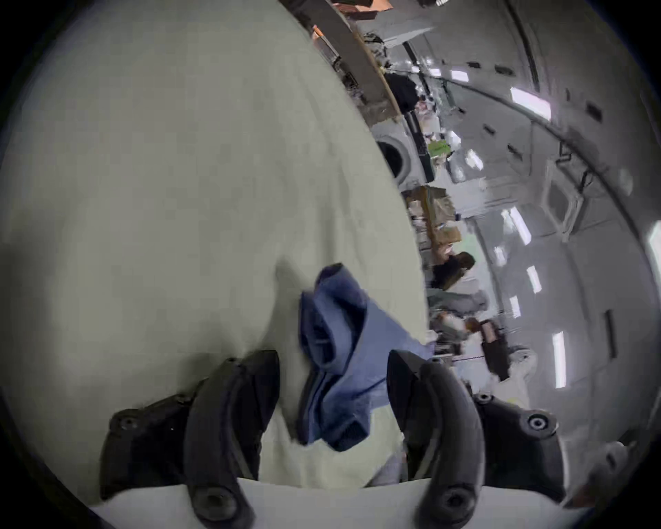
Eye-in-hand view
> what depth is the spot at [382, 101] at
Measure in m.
0.85 meters.
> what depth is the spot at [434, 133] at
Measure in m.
1.09 meters.
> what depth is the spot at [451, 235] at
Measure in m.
1.67 meters.
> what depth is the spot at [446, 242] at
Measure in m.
1.70 meters.
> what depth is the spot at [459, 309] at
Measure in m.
1.48 meters.
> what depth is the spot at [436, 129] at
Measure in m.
1.10 meters.
